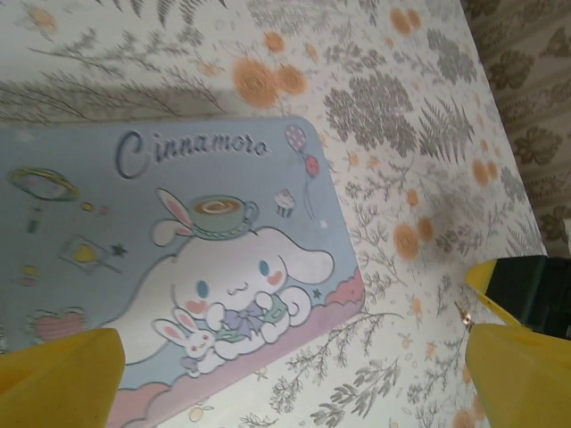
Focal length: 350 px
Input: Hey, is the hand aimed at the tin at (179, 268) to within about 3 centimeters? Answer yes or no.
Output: no
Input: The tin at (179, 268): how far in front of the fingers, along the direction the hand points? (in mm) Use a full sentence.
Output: Depth-wise, along the approach, the tin at (179, 268) lies in front of the fingers by 61 millimeters.
